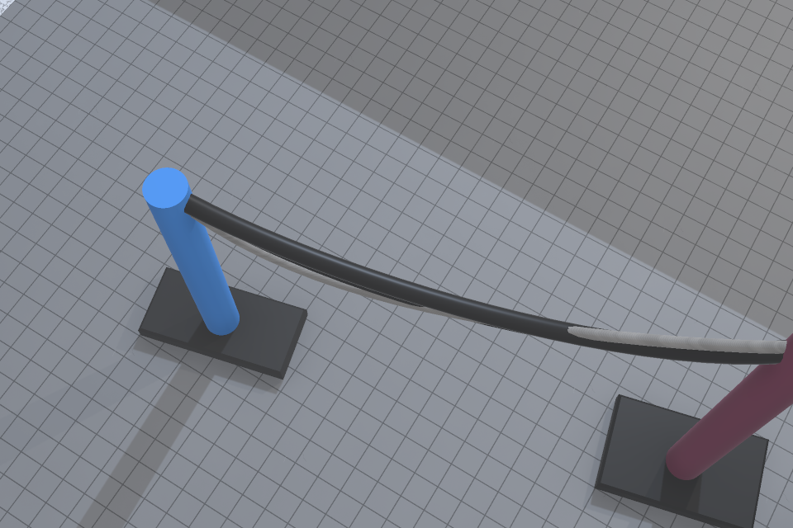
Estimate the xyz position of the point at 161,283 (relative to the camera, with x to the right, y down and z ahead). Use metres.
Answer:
(-0.183, 0.015, 0.800)

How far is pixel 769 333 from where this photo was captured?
0.801 metres

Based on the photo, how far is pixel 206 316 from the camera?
74.8 centimetres

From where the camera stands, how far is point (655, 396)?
781 mm

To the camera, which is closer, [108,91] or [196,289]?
[196,289]

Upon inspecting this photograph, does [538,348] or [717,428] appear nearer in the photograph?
[717,428]

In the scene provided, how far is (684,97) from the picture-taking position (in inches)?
34.91

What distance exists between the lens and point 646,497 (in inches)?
28.97

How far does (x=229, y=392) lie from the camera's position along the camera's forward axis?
78.1 cm

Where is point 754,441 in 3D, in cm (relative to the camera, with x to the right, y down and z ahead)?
(26.2, 13.0, 75.2)

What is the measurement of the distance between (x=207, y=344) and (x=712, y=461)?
37.3cm

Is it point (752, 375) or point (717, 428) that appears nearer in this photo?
point (752, 375)

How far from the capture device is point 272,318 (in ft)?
2.587

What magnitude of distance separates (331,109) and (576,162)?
212 mm

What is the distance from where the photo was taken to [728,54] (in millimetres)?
905

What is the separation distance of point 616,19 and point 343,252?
33.1 cm

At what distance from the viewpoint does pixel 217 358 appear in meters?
0.787

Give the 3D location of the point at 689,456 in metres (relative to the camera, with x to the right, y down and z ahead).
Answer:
(0.198, 0.130, 0.696)

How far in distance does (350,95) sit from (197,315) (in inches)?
9.36

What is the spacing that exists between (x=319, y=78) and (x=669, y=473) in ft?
1.430

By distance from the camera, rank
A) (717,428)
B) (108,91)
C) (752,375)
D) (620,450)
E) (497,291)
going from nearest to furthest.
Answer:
(752,375) → (717,428) → (620,450) → (497,291) → (108,91)

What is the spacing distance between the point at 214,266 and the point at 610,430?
0.312 meters

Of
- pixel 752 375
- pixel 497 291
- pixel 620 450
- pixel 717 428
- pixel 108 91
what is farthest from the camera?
pixel 108 91
